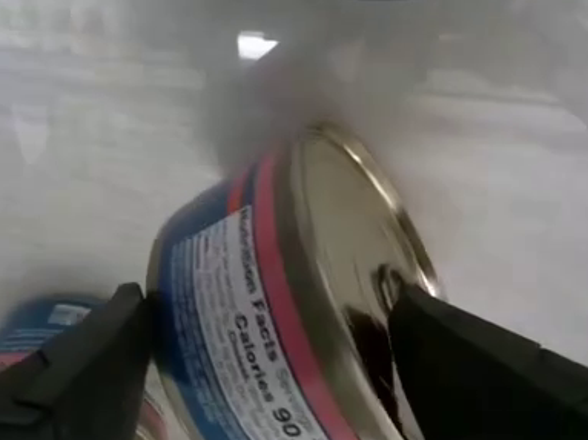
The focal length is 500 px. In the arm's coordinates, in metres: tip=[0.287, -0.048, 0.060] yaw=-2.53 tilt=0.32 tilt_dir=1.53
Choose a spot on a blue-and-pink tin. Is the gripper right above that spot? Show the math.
Blue-and-pink tin: pixel (263, 359)
Where the gripper would land: (268, 313)
Error right in the picture ≈ 0.002 m
Error up in the picture ≈ 0.007 m (measured in the arm's xy plane; from this camera angle, the point appears below the landing spot)
Picture right, in the arm's axes = (cos(yaw), sin(yaw)) = (cos(-2.53), sin(-2.53)) = (-0.819, -0.574)
Picture up, in the arm's axes = (-sin(yaw), cos(yaw)) = (0.574, -0.819)
Move = error right * picture right + error up * picture up = 0.002 * (-0.819, -0.574) + 0.007 * (0.574, -0.819) = (0.002, -0.007) m
Goal = tip + move = (0.287, -0.048) + (0.002, -0.007) = (0.289, -0.055) m
Length of the move = sqrt(0.002^2 + (-0.007)^2) = 0.007 m
Lined up (within 0.02 m)? 0.007 < 0.02, so yes
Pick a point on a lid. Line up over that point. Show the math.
Lid: pixel (343, 252)
Where the gripper would land: (268, 313)
Error right in the picture ≈ 0.014 m
Error up in the picture ≈ 0.016 m
Picture right, in the arm's axes = (cos(yaw), sin(yaw)) = (cos(-2.53), sin(-2.53)) = (-0.819, -0.574)
Picture up, in the arm's axes = (-sin(yaw), cos(yaw)) = (0.574, -0.819)
Move = error right * picture right + error up * picture up = 0.014 * (-0.819, -0.574) + 0.016 * (0.574, -0.819) = (-0.002, -0.021) m
Goal = tip + move = (0.287, -0.048) + (-0.002, -0.021) = (0.285, -0.069) m
Length of the move = sqrt((-0.002)^2 + (-0.021)^2) = 0.021 m
Lined up to begin with (within 0.02 m)? 0.021 >= 0.02, so no
